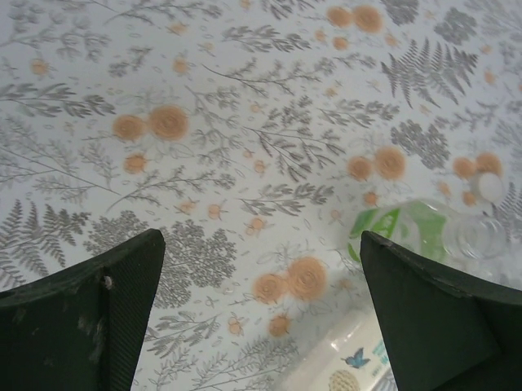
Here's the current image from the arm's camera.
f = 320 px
If the labelled bottle near (x=351, y=365) were picked up and set down at the small white round cap near (x=488, y=186), it would have traveled across the image to the right.
For the translucent green bottle near (x=402, y=227) to get to the small white round cap near (x=488, y=186), it must be dragged across the image to the right.
Pushing the small white round cap near (x=488, y=186) to the labelled bottle near (x=351, y=365) moves it, in depth from the camera, closer
toward the small white round cap near (x=488, y=186), the camera-relative depth direction for the translucent green bottle near (x=402, y=227): farther
Vertical direction in the photo, the labelled bottle near (x=351, y=365) to the translucent green bottle near (x=402, y=227): up.
